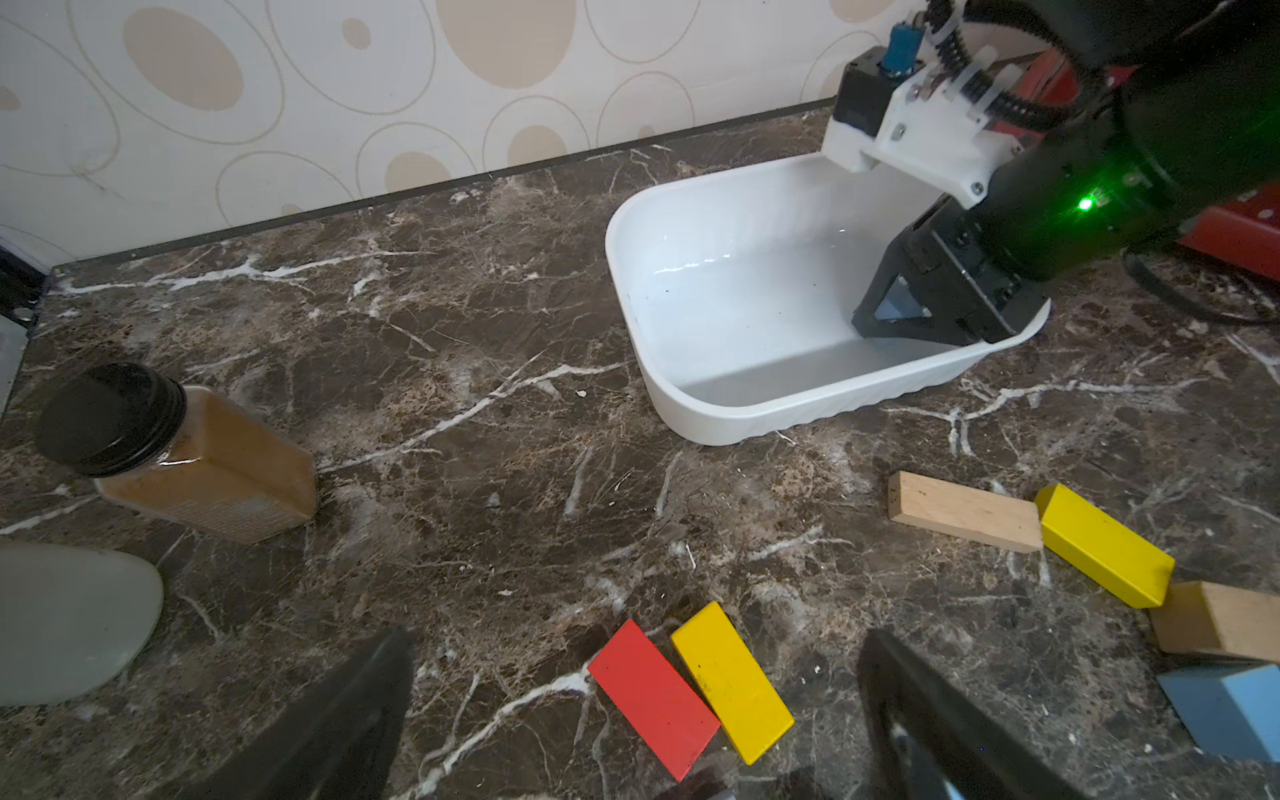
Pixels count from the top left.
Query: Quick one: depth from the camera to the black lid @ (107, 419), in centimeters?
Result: 17.2 centimeters
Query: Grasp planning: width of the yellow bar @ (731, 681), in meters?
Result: 0.029 meters
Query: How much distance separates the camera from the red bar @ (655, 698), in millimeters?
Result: 208 millimeters
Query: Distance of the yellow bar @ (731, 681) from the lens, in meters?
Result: 0.212 meters
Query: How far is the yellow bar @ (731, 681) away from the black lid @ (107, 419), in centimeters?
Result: 27.8 centimeters
